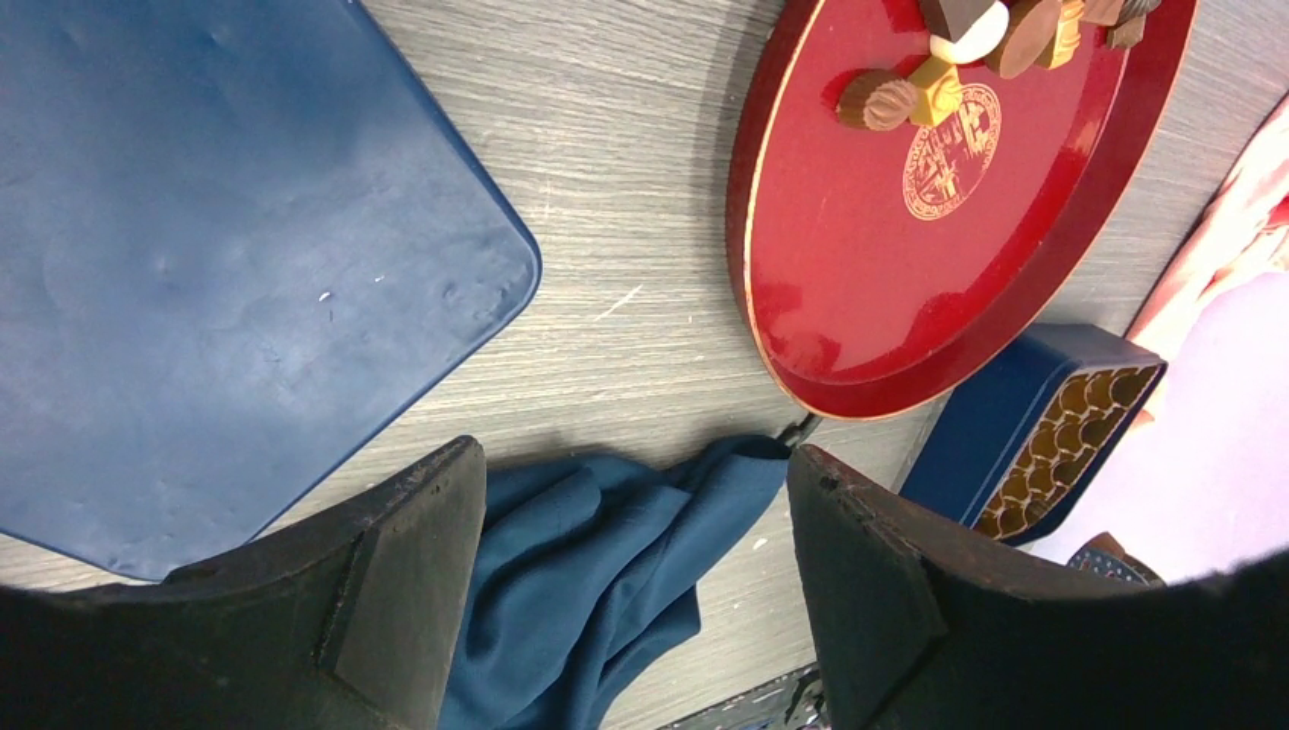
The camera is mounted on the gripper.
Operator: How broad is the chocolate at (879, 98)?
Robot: 3.2 centimeters
